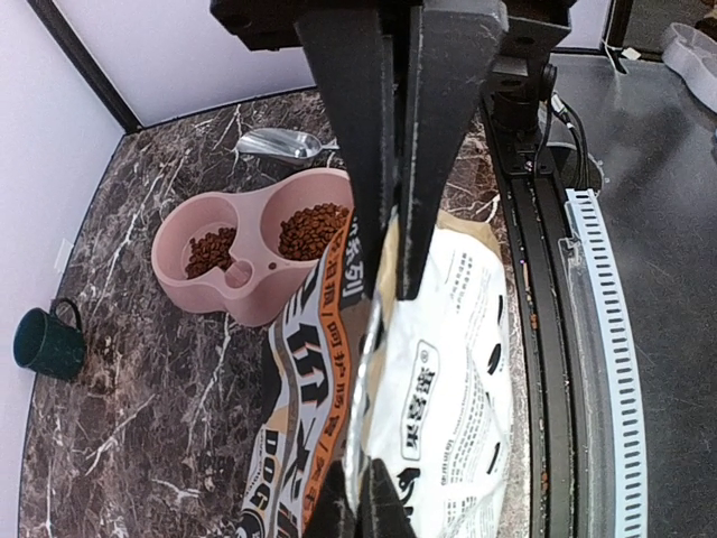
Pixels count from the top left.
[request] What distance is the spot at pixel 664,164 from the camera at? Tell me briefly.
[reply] Looking through the camera, the spot at pixel 664,164 is about 0.408 m away.
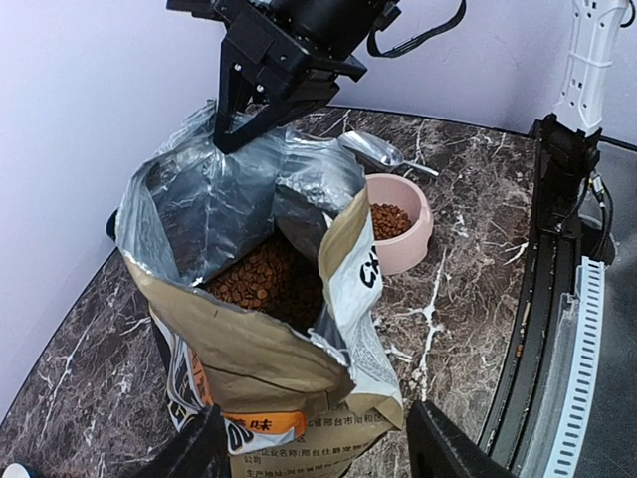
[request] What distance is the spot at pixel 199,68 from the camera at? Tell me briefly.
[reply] Looking through the camera, the spot at pixel 199,68 is about 0.730 m away.
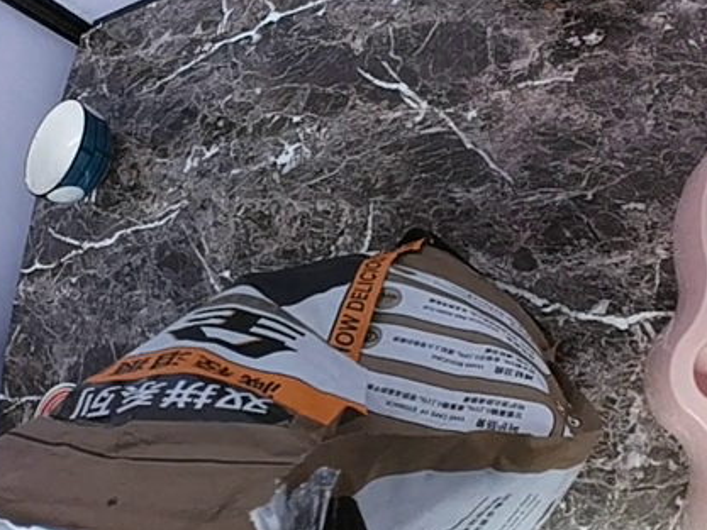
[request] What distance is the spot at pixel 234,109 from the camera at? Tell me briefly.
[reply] Looking through the camera, the spot at pixel 234,109 is about 0.525 m away.
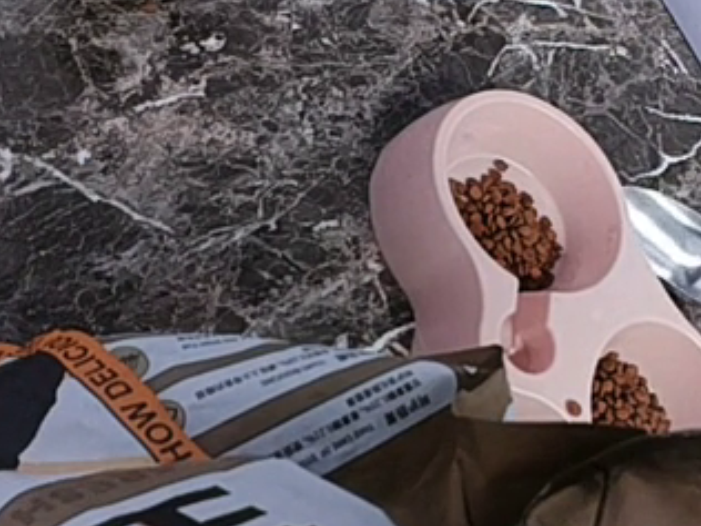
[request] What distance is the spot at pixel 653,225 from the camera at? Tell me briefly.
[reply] Looking through the camera, the spot at pixel 653,225 is about 0.511 m away.
